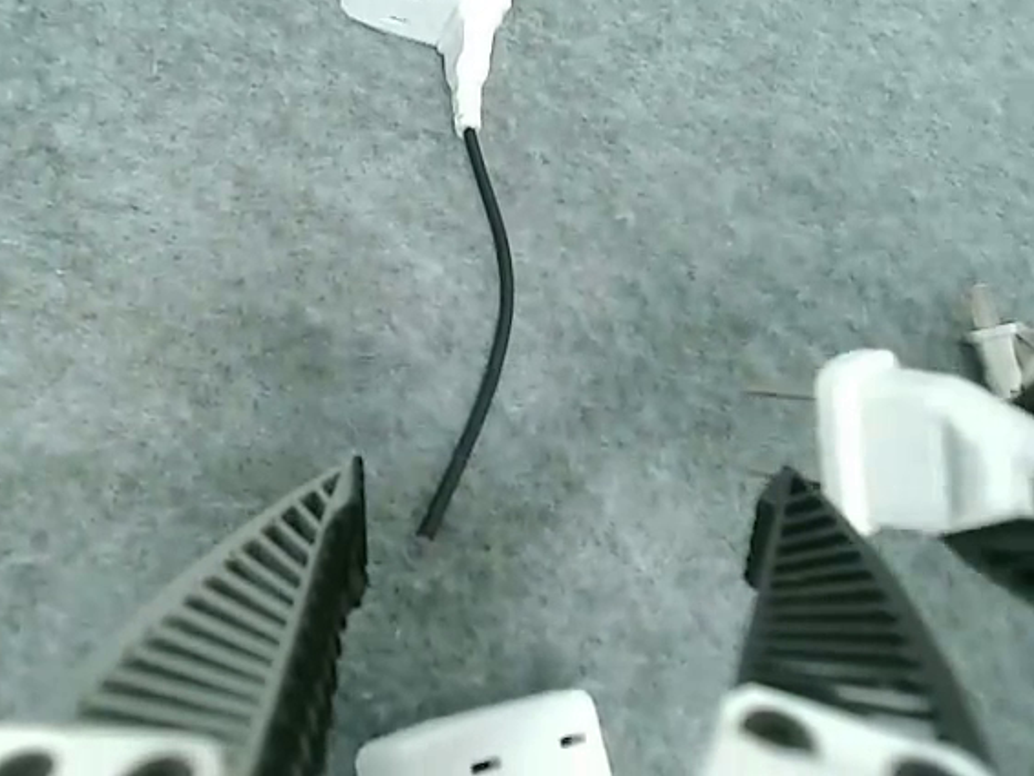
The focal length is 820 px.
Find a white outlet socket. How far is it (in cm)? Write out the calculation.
Position in the image: (483, 747)
Edges: (393, 733), (600, 733)
Span in the image = 600 - 393 = 207 px
True span ≈ 4.2 cm
Distance from the camera = focal length * true span / span in the image = 820 * 4.2 / 207 = 16.6 cm
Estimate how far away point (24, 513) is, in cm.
16.5
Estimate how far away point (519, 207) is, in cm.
25.5
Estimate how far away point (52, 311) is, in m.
0.184
